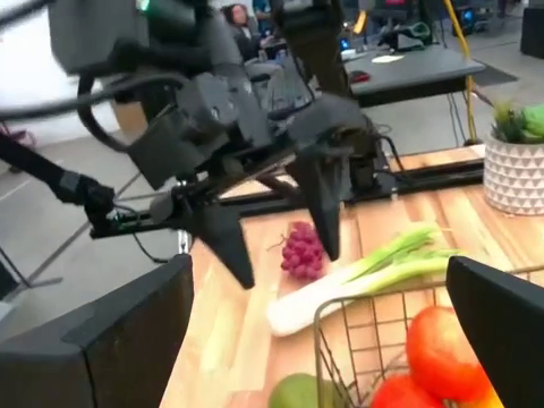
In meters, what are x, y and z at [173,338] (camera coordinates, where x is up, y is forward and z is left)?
(-0.033, 0.091, 0.024)

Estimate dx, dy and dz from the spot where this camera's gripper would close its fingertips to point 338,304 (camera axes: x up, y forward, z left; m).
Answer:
(-0.112, 0.368, -0.071)

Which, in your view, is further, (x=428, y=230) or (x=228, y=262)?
(x=428, y=230)

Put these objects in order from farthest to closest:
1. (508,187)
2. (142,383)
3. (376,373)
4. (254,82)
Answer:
(508,187), (376,373), (254,82), (142,383)

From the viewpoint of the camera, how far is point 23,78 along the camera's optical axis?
4884 mm

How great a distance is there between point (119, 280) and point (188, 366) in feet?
6.352

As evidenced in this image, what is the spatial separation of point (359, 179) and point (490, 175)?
23.5 centimetres

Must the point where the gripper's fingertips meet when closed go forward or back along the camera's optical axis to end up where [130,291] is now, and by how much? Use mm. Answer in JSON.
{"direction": "back", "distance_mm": 28}

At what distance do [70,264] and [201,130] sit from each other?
8.811 feet

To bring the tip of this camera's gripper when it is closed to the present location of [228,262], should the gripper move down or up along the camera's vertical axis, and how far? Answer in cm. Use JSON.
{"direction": "down", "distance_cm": 2.8}

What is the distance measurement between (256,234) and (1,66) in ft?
18.263

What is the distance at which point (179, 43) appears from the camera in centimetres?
23.7

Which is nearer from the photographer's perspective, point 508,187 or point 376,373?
point 376,373

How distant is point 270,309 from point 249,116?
295 mm

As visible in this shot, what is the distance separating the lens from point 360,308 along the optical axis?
0.498m

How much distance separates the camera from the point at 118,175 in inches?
148.57

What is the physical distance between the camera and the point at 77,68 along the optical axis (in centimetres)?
21.9

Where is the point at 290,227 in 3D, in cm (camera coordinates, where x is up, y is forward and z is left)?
(-4.6, 72.2, -3.8)

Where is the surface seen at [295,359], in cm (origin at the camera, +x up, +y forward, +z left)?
(-19.3, 45.1, -2.9)

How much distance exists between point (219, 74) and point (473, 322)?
0.228 meters

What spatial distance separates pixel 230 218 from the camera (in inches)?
12.14

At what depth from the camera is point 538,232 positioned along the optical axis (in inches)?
21.34

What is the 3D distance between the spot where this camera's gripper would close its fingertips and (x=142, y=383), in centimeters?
5.6

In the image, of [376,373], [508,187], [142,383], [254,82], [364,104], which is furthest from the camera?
[364,104]

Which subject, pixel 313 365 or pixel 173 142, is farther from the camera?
pixel 313 365

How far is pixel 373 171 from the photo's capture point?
2.410 feet

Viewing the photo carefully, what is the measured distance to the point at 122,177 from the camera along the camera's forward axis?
368.2 centimetres
